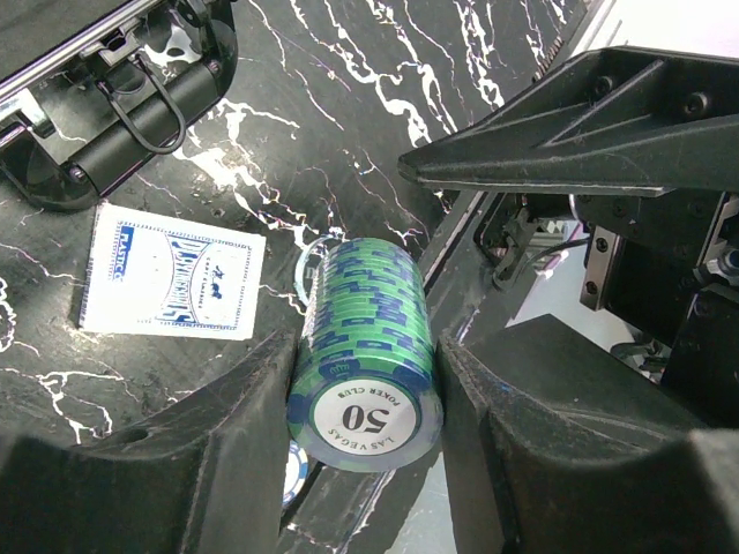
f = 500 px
Range to pixel (273,144)? Reply in plain English.
Roughly 33.2 cm.
In this picture, how far from the camera is pixel (709,354)? Reply in plain English.
Roughly 16.0 cm from the viewpoint.
How far away from the viewer does pixel (460,407) sit? Reply in plain English.
10.4 cm from the camera.
